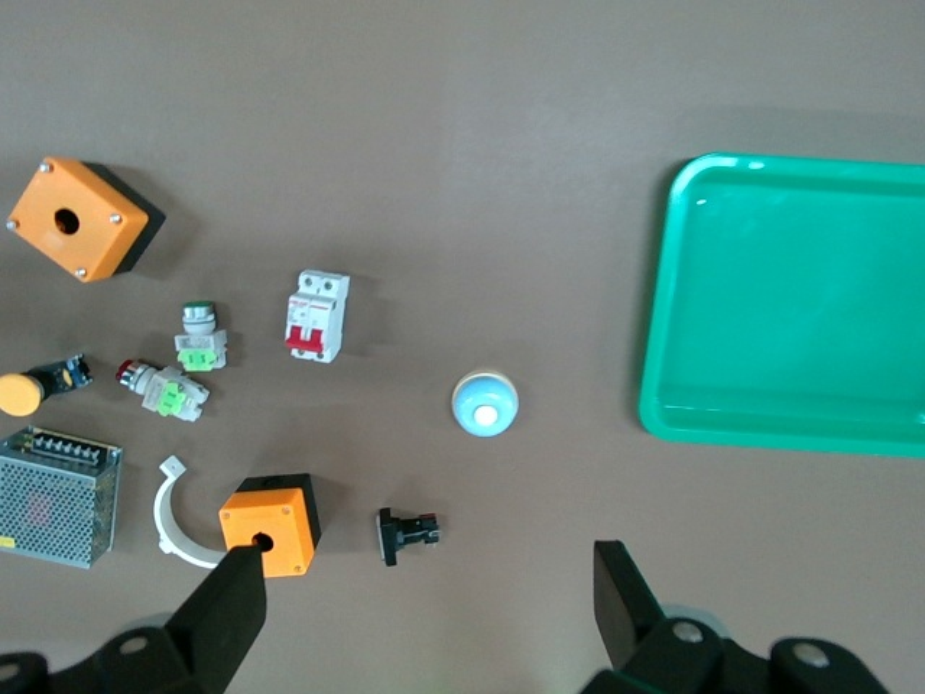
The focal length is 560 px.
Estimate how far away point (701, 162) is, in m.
0.470
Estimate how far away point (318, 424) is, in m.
0.572
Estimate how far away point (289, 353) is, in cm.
55.3
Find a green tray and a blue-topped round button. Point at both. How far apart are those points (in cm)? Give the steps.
Green tray: at (788, 331), depth: about 53.2 cm
Blue-topped round button: at (486, 404), depth: about 52.3 cm
Gap across the image: about 29.8 cm
Depth gap = 53.2 - 52.3 = 0.9 cm
Distance = sqrt(gap across the image^2 + depth gap^2) = sqrt(29.8^2 + 0.9^2) = 29.8 cm
